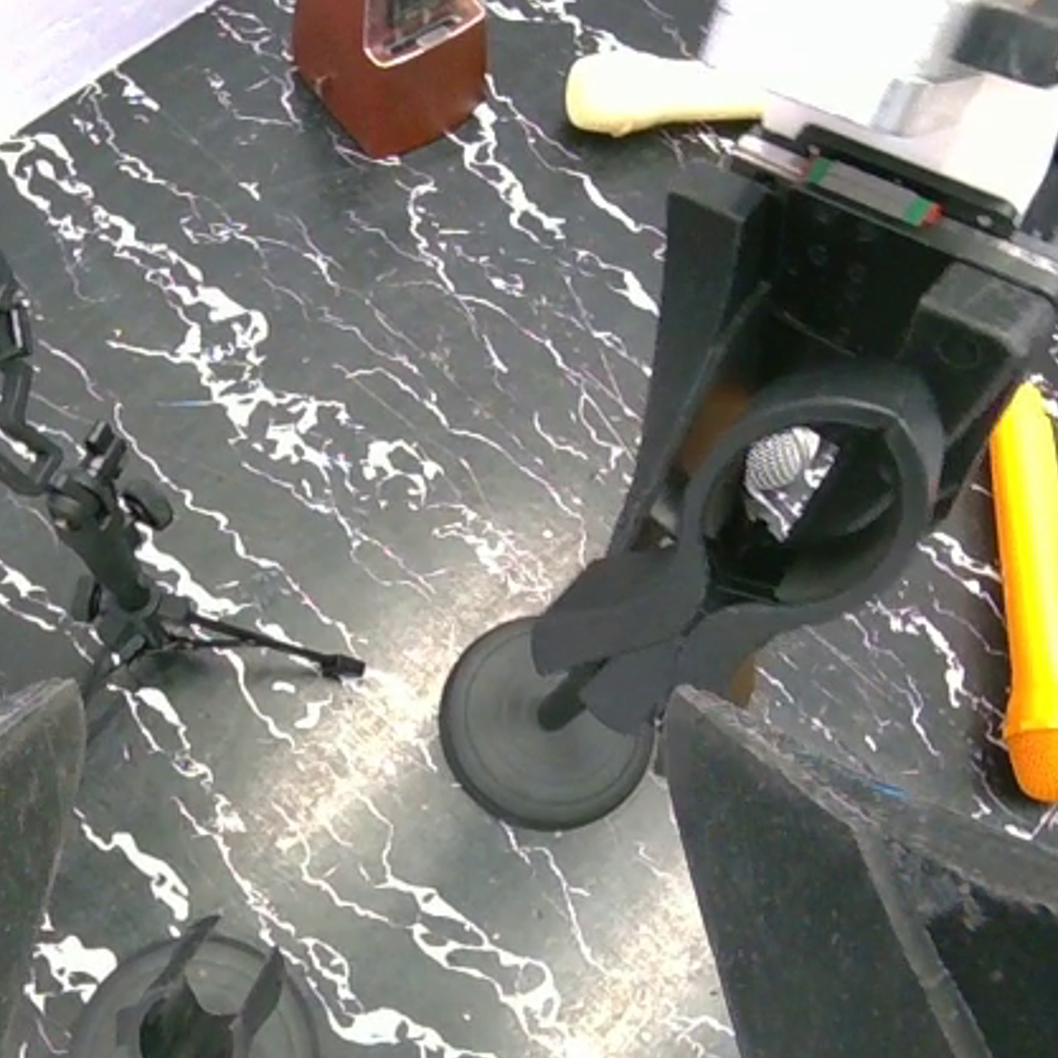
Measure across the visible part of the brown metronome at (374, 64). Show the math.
Physical span: about 12.2 cm
Edge pixels: (295, 64), (485, 64)
Apparent span = 485 - 295 = 190 px
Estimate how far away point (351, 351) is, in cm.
58.0
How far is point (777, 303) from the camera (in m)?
0.25
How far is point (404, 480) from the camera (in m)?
0.56
